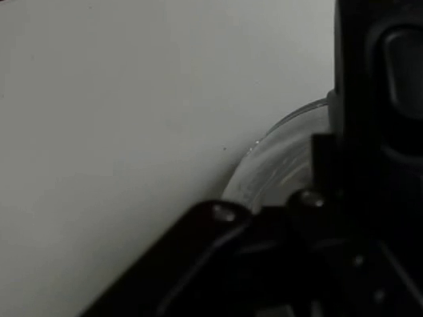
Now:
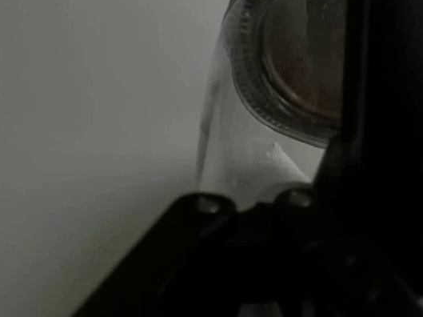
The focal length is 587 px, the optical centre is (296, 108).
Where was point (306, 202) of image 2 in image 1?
on the gripper
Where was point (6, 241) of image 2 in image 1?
out of view
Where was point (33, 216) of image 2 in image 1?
out of view
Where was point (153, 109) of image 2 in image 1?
out of view
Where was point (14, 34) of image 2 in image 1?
out of view
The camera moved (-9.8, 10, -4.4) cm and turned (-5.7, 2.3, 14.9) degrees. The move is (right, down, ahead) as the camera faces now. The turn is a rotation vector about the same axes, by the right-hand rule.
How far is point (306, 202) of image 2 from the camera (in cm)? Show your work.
In image 1: it moves with the camera, so can't triangulate
Estimated depth: about 12.6 cm
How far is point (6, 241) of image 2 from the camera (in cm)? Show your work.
In image 1: out of view, so can't triangulate
Estimated depth: about 42.8 cm
